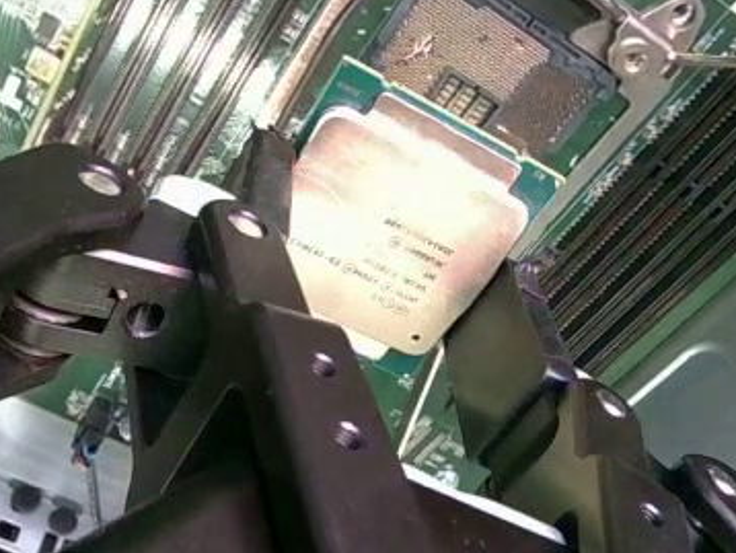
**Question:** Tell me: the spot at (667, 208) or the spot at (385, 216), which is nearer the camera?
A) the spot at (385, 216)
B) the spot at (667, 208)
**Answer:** A) the spot at (385, 216)

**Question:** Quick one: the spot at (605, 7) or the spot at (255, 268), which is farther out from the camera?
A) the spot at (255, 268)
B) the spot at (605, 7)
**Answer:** B) the spot at (605, 7)

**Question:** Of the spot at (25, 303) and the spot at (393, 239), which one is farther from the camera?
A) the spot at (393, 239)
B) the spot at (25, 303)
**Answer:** A) the spot at (393, 239)

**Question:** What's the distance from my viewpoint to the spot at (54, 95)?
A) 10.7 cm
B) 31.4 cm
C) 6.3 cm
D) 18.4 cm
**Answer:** D) 18.4 cm

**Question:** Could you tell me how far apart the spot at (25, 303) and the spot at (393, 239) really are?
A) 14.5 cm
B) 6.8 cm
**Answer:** B) 6.8 cm

